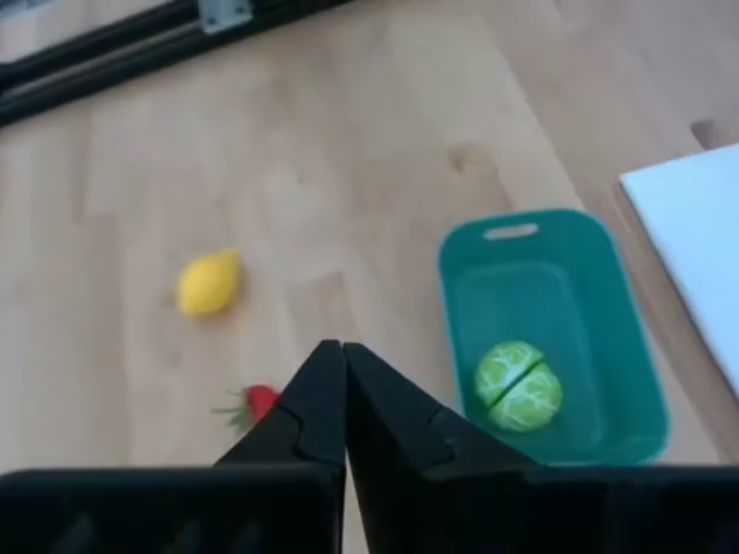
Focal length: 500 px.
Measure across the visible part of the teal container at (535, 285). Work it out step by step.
Real span ≈ 11.1 cm
Edges: (455, 360), (641, 326)
Span in the image = sqrt((641 - 455)^2 + (360 - 326)^2) = 189 px
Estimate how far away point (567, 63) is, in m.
0.413
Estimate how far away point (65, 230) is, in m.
0.471
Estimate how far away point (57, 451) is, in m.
0.390
